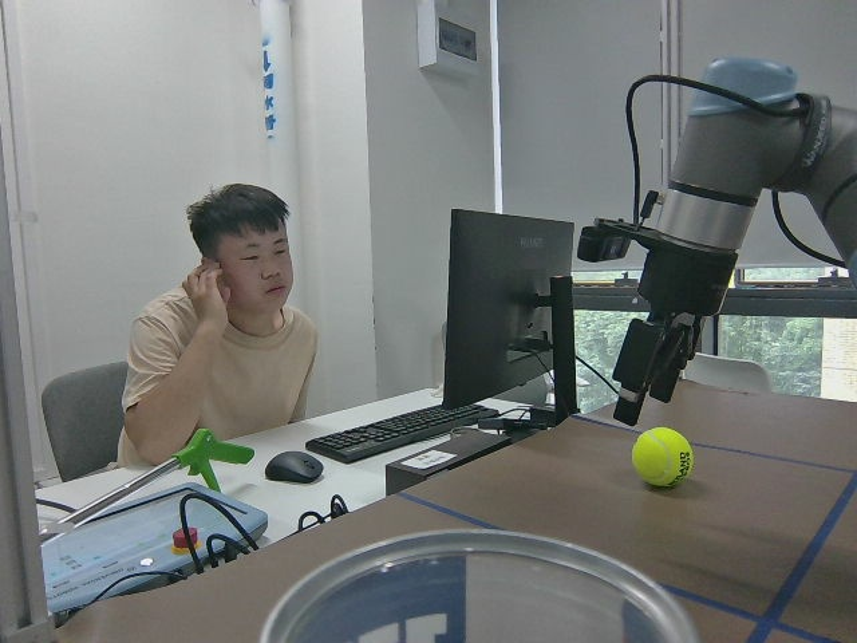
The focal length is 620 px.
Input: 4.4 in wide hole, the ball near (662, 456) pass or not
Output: Yes.
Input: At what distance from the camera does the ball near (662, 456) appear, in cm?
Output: Along the camera's viewing axis, the ball near (662, 456) is 70.8 cm out.
